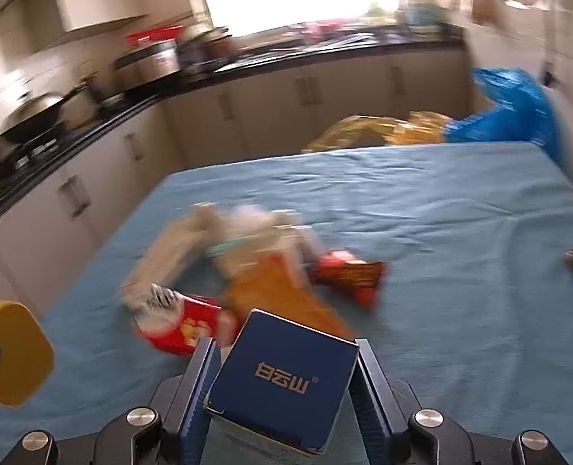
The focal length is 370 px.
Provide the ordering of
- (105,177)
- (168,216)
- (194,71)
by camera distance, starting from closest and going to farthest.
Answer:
(168,216), (105,177), (194,71)

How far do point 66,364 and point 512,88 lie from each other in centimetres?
99.9

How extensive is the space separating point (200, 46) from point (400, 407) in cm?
207.8

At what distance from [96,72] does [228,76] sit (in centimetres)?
97.0

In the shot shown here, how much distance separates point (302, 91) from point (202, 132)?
0.544 m

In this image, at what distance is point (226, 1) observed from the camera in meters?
1.845

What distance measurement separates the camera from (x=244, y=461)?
0.713 feet

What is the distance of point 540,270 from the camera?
299 millimetres

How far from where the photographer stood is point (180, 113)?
168.0cm

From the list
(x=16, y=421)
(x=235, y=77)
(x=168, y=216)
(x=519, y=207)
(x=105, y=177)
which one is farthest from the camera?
(x=235, y=77)

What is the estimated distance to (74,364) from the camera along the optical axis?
32.3 centimetres

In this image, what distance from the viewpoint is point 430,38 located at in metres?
1.366

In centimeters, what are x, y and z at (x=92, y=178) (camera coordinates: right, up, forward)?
(-72.1, 20.8, 121.4)

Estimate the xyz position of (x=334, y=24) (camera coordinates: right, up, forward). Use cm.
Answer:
(26.4, 113.6, 174.0)

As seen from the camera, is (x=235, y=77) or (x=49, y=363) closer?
(x=49, y=363)

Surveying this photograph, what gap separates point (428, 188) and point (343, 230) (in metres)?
0.143

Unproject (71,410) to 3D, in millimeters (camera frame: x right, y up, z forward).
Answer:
(-205, -166, 271)

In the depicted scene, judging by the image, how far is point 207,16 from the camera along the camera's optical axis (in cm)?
190.7

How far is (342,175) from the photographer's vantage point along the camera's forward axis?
54.7cm

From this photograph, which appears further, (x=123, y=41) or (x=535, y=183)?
(x=123, y=41)

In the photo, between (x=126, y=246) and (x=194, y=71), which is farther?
(x=194, y=71)

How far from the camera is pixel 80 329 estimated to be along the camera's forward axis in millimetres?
370

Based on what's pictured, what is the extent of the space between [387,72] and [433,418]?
1.550m
